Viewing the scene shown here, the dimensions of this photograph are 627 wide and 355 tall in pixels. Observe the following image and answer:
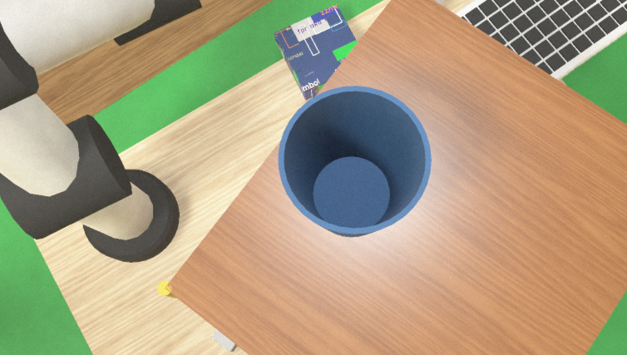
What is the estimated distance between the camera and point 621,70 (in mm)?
760

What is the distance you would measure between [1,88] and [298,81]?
0.388 metres

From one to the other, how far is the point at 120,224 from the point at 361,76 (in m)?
0.300

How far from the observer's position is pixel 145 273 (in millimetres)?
725

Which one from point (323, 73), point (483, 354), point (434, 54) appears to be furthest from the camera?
point (323, 73)

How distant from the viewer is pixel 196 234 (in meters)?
0.733

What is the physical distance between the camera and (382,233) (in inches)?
17.06

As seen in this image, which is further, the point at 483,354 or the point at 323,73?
the point at 323,73

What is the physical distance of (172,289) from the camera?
43.0 cm

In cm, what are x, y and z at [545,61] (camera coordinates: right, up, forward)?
(25.7, 12.9, 74.7)

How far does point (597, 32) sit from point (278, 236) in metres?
0.505

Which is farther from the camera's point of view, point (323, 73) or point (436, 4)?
point (323, 73)

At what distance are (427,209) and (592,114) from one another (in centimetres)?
12.8

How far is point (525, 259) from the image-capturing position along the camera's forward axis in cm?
42.6

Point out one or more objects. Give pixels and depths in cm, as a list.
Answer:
- cup (354, 160): 44.1 cm
- box (315, 48): 74.7 cm

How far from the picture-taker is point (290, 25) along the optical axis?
755 mm

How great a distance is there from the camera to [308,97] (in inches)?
29.80

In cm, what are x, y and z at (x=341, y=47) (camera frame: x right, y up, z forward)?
(3.1, 14.3, 74.6)
